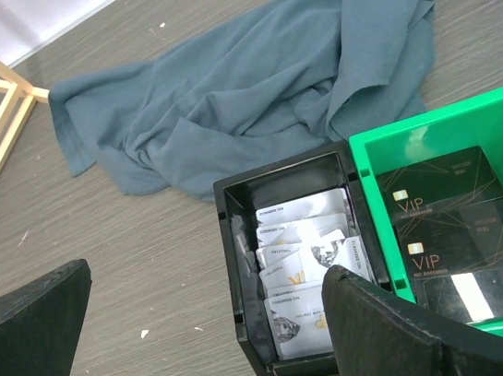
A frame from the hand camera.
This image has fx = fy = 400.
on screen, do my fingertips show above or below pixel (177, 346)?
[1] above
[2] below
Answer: 1
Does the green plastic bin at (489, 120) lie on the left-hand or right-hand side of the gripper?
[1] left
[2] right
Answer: 2
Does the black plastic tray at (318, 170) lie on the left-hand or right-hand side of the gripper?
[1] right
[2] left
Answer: 1
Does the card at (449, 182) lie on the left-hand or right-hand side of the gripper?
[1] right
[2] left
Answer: 1
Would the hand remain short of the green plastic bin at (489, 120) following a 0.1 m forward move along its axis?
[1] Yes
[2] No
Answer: 1
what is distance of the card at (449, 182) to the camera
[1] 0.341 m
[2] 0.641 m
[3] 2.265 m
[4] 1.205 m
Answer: 1
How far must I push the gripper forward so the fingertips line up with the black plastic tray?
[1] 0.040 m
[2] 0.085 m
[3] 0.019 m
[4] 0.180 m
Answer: 4
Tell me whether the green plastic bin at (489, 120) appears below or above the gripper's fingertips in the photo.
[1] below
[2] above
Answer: 2
